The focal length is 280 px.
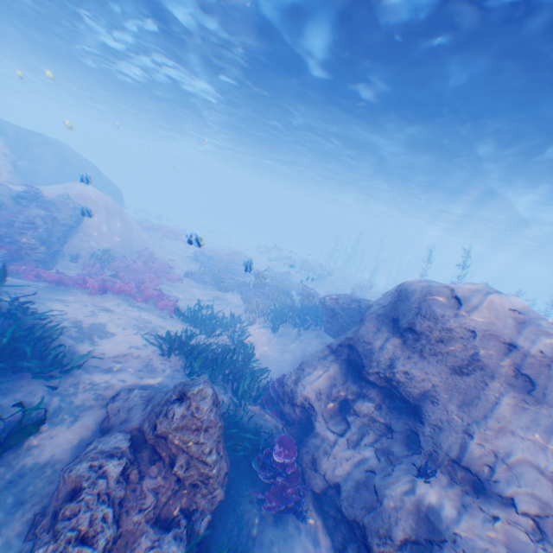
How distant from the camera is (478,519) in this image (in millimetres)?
4980

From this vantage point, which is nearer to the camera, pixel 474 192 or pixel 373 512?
pixel 373 512

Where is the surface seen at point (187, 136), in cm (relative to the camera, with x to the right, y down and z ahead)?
(-1196, -1896, 3734)

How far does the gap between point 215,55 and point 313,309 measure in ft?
47.7

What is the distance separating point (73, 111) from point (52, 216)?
156ft

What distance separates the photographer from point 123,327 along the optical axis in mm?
9906

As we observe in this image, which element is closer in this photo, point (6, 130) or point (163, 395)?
point (163, 395)

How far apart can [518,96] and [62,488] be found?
1715 cm

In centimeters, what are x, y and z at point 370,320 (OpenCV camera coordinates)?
(278, 132, 819)

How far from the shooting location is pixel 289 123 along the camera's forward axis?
20.6m

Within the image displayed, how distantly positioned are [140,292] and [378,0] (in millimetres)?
14592

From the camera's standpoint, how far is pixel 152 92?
2373 cm

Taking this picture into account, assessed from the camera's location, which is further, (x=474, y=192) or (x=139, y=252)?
(x=474, y=192)

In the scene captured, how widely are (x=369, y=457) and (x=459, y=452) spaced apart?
1894mm

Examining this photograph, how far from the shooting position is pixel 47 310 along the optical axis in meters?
8.95

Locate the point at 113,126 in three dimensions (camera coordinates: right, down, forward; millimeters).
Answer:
(-29564, -27211, 50188)

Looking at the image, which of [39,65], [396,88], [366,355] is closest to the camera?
[366,355]

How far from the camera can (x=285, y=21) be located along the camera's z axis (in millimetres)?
10289

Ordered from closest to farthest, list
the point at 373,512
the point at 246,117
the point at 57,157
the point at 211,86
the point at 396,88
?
the point at 373,512 < the point at 396,88 < the point at 211,86 < the point at 246,117 < the point at 57,157

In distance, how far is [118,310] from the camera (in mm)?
10891

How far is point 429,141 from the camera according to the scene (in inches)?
641

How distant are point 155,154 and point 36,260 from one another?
7580cm

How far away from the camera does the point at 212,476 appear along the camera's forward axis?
17.5ft
